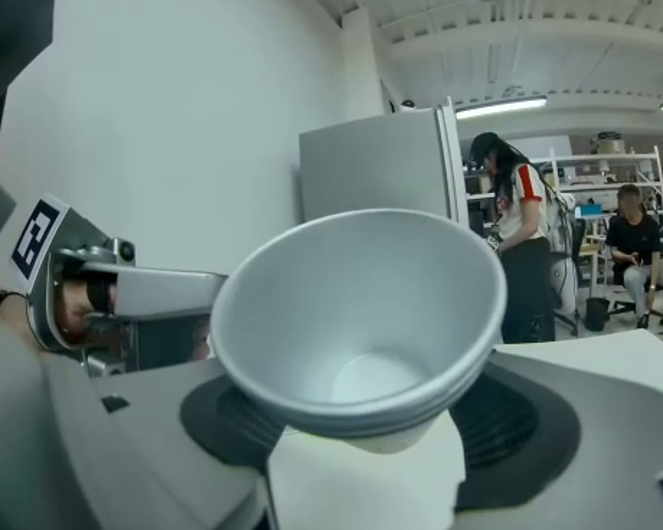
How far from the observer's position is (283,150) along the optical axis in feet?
2.753

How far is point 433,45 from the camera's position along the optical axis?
1.272 m

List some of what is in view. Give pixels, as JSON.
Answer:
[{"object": "cup", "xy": [358, 307]}]

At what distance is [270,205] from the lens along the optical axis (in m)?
0.802

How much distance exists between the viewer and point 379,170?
65.0 centimetres

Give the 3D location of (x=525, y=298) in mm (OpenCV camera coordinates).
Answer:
(998, 208, 867)

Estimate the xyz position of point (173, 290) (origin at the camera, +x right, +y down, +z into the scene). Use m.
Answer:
(-0.097, 0.017, 0.124)

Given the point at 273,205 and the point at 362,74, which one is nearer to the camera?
the point at 273,205

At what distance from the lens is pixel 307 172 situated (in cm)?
75.3

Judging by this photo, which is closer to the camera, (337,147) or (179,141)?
(179,141)

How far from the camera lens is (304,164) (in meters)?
0.753

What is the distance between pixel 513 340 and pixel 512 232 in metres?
0.608

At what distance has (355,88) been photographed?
3.939ft

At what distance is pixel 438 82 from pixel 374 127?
2593 millimetres

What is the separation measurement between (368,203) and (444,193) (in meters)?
0.249

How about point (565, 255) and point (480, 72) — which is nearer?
point (565, 255)

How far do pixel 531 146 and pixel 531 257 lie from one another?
3.453m

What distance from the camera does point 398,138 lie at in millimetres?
605
